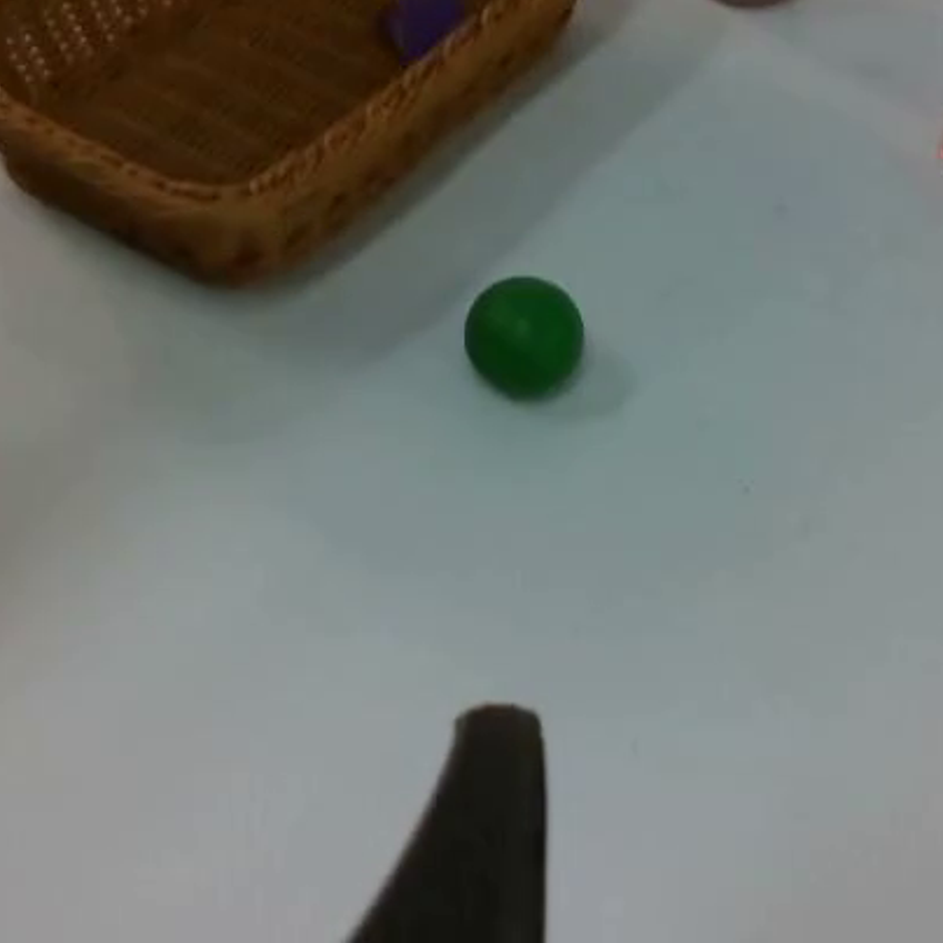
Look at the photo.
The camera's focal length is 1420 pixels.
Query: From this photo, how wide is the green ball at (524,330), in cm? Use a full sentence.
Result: The green ball at (524,330) has a width of 4.3 cm.
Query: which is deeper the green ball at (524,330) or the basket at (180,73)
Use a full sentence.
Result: Looking at the green ball at (524,330) and the basket at (180,73), the one further back is the basket.
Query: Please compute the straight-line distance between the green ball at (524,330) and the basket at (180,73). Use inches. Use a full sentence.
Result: Measured point to point, the green ball at (524,330) and the basket at (180,73) are 9.6 in apart.
